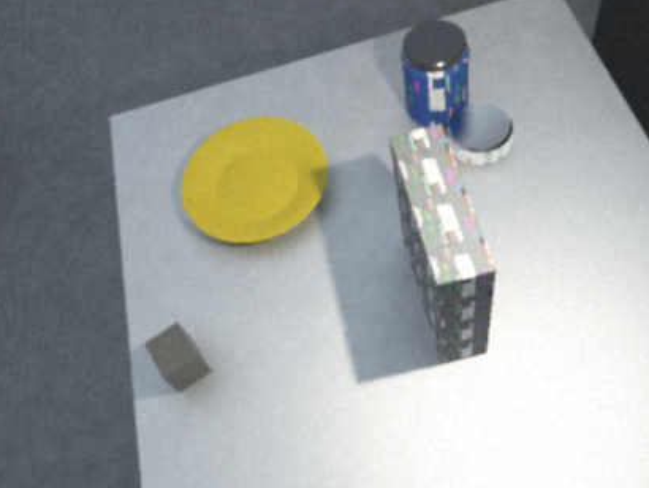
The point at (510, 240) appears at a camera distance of eighty-nine centimetres.
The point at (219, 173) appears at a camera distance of one hundred one centimetres.
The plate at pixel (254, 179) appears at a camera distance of ninety-nine centimetres.
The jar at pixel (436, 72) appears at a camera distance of eighty-nine centimetres.
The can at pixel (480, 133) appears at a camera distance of ninety-three centimetres.
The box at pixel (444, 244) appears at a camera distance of sixty-five centimetres.
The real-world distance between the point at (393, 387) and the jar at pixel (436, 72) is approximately thirty-nine centimetres.
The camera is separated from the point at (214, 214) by ninety-seven centimetres.
